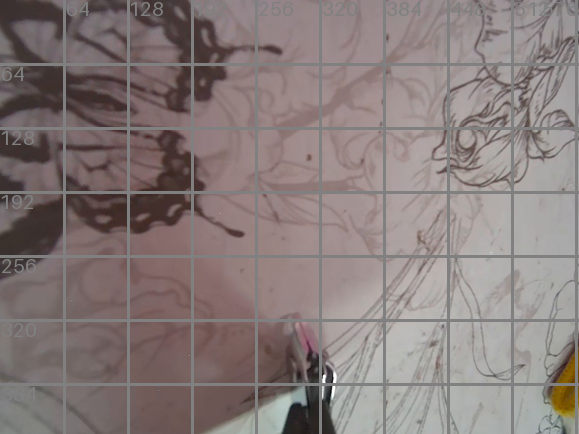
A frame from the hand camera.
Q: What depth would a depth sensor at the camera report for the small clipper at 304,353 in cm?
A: 9.9 centimeters, roughly.
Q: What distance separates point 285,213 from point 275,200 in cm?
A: 0.5 centimeters
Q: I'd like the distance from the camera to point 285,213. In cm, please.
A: Point 285,213 sits about 9.6 centimeters away.
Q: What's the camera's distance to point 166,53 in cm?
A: The camera is 7.9 centimeters from point 166,53.
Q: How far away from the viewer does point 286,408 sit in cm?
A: Its depth is about 10.4 centimeters.
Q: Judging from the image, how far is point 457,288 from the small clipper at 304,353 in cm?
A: Roughly 6.9 centimeters in a straight line.
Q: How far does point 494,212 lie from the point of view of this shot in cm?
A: Approximately 13.0 centimeters.
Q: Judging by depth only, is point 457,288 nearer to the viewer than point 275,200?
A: No
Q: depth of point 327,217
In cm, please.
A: 10.1 centimeters from the camera.
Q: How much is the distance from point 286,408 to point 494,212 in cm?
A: approx 10.6 centimeters
